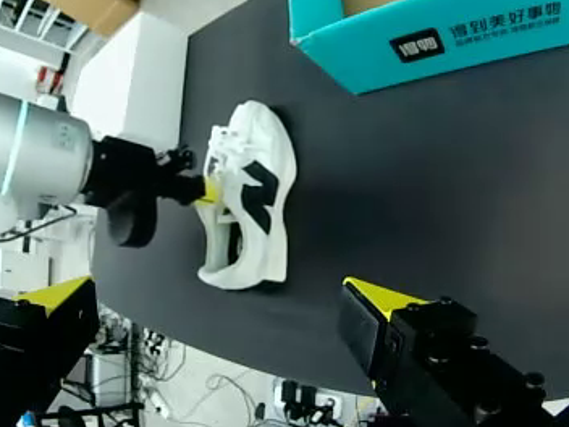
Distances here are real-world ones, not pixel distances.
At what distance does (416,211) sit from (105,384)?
83.01 inches

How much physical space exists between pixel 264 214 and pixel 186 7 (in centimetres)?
244.6

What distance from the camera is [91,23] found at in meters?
2.972

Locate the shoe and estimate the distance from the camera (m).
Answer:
[249,194], 0.463 m

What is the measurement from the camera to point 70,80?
12.307 ft

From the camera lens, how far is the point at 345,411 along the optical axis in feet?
3.433

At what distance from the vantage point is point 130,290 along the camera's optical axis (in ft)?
2.466

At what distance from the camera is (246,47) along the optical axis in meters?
0.608

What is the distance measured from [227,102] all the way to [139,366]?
196.0cm

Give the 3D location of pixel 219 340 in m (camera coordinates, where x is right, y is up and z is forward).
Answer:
(-0.106, -0.225, 0.566)

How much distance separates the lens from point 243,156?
47.4 centimetres

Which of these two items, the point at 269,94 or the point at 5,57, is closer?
the point at 269,94

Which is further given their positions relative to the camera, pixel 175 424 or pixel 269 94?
pixel 175 424

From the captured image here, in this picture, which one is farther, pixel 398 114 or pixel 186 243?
pixel 186 243

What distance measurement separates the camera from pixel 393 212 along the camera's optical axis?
0.419 meters

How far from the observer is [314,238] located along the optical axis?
48.2 centimetres

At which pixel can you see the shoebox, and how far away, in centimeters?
(453, 8), 26.1 centimeters

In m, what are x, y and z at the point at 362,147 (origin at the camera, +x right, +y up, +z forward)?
(0.108, 0.086, 0.452)

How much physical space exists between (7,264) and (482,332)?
4.091 metres
